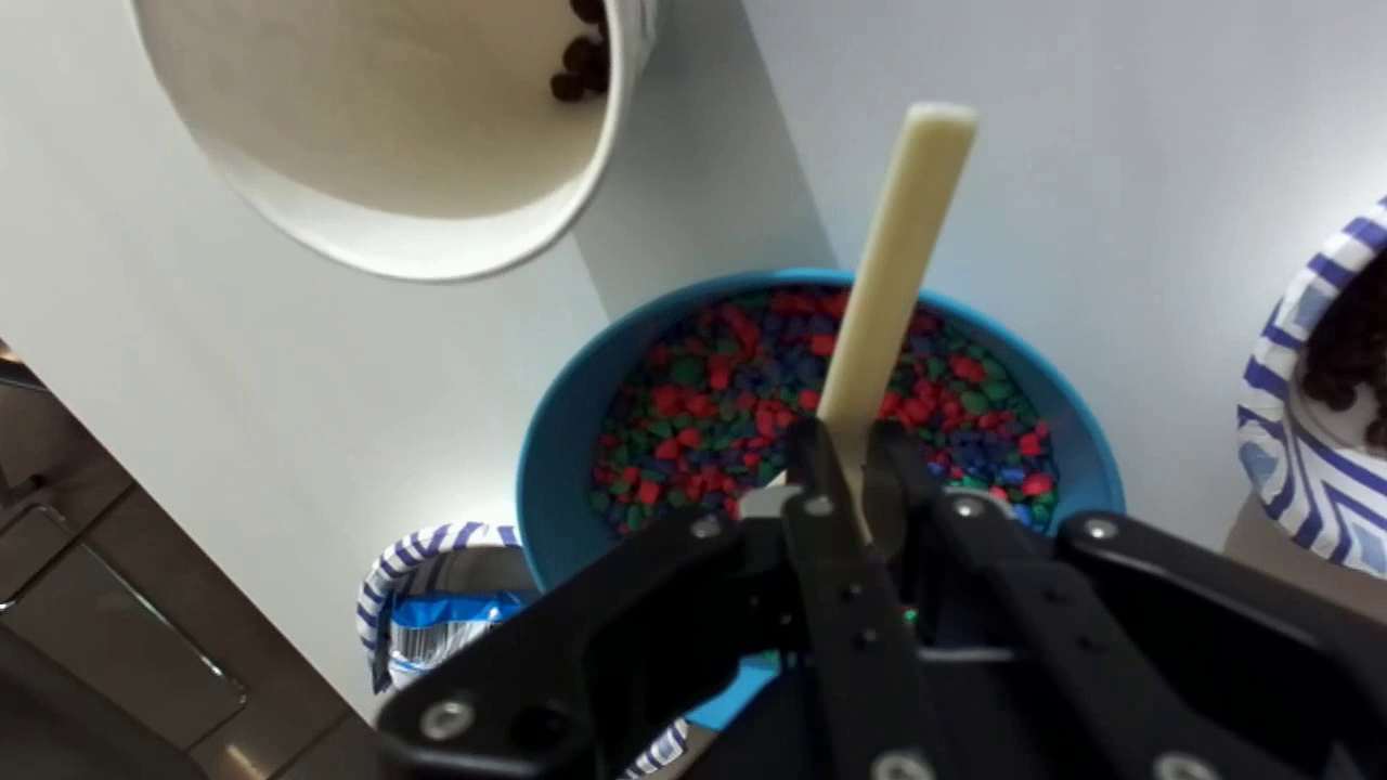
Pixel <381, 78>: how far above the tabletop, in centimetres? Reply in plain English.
Its height is 6.0 cm.
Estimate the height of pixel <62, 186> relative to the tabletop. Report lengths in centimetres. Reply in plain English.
It's 0.0 cm up.
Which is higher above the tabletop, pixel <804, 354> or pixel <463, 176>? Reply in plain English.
It's pixel <463, 176>.
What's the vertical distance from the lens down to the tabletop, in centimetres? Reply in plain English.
The camera is at 24.9 cm.
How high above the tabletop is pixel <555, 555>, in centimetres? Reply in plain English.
It's 5.9 cm up.
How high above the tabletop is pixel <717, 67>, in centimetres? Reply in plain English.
It's 0.0 cm up.
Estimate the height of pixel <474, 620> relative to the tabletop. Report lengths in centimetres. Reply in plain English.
It's 2.7 cm up.
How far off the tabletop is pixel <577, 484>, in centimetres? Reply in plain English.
It's 4.4 cm up.
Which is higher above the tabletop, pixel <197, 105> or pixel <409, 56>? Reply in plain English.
It's pixel <197, 105>.
